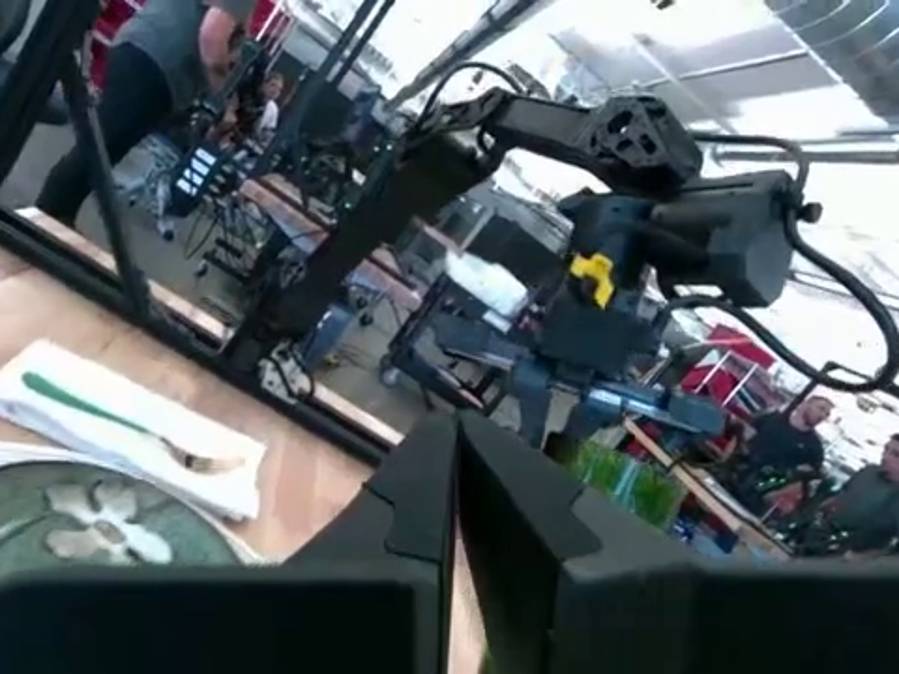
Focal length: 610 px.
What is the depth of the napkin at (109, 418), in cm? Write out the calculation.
True size ~ 24.0 cm
Opposite edges: (1, 369), (255, 484)
Apparent size = sqrt((255 - 1)**2 + (484 - 369)**2) = 279 px
Depth = focal length * true size / apparent size = 610 * 24.0 / 279 = 52.5 cm
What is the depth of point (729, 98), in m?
4.194
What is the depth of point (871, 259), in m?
4.204
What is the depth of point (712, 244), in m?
0.338
